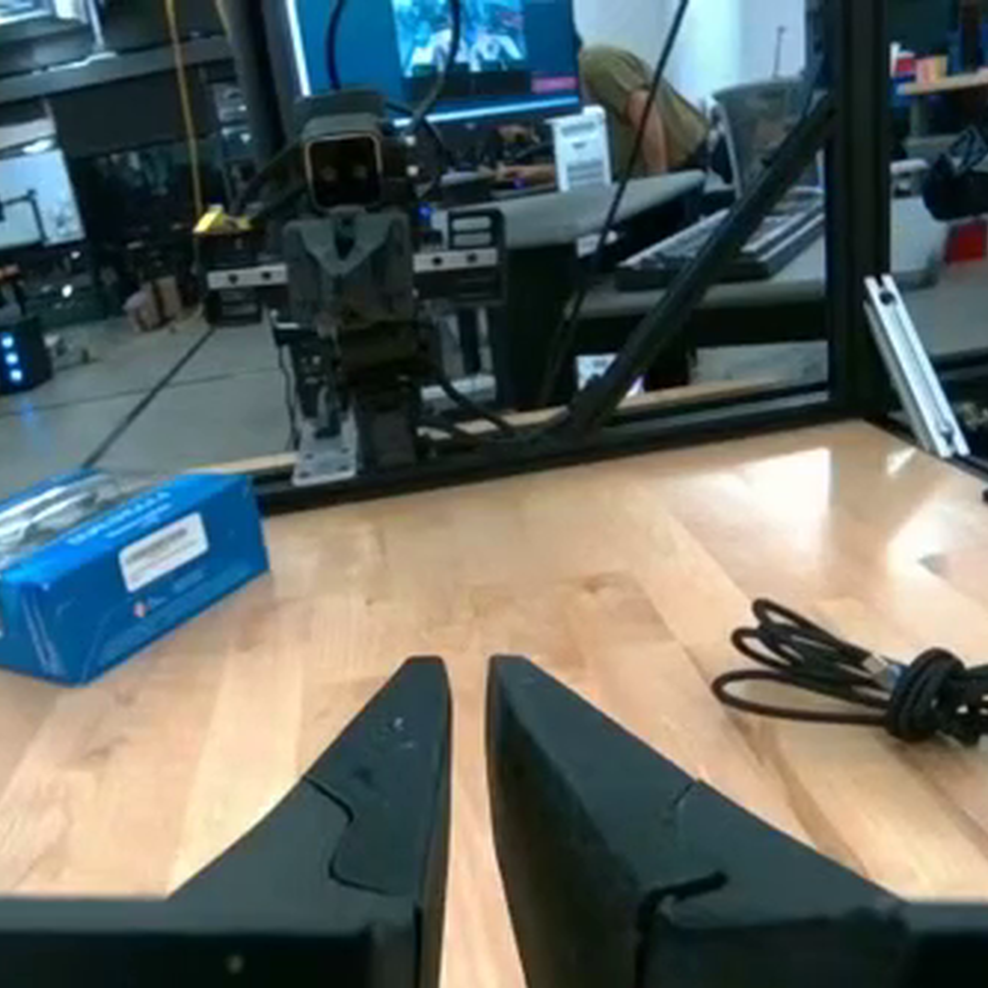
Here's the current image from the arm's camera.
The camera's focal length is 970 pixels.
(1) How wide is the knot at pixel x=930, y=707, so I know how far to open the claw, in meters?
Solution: Width-wise, the knot at pixel x=930, y=707 comes in at 0.029 m.
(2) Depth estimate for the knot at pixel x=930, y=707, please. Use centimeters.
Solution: From where the picture was taken, the knot at pixel x=930, y=707 is about 35.3 cm away.
